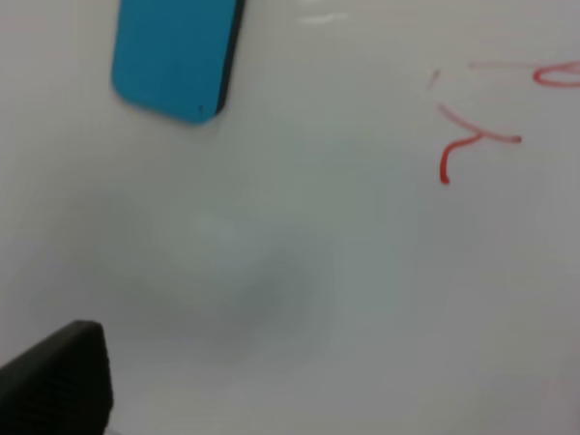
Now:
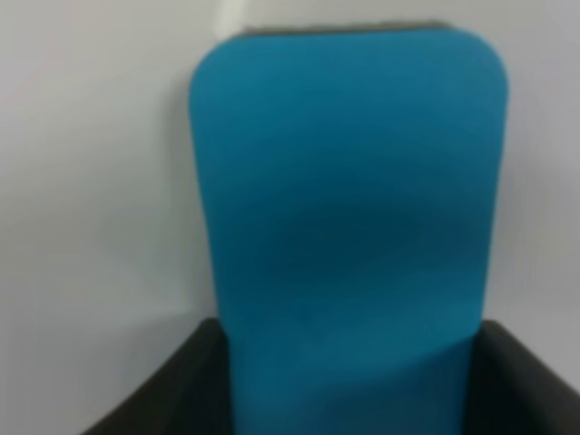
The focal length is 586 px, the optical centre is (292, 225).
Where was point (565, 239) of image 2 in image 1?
[311, 18]
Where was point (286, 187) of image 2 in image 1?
out of view
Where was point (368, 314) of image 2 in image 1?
[216, 29]
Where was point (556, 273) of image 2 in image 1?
[307, 35]
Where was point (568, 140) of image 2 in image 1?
out of view
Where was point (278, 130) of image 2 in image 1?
out of view
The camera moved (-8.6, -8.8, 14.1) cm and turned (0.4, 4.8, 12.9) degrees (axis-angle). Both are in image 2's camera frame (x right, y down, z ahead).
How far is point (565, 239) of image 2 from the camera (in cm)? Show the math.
In image 1: (311, 18)
Lens distortion: small
Corrected for the turn = (311, 18) rotated by (-0.4, -4.8, -12.9) degrees = (216, 28)
Parallax in x = 216 - 565 = -349 px
Pixels from centre = 216 - 292 = -76 px
Depth = (focal length × move right - pixels from centre × move ahead) / parallax = (586 × (-8.6) - (-76) × 14.1) / (-349) = (-5039.6 - (-1071.6)) / (-349) = -3968 / (-349) = 11.4 cm
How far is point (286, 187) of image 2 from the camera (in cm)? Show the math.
In image 1: out of view, so can't triangulate
Estimated depth ≈ 10.1 cm
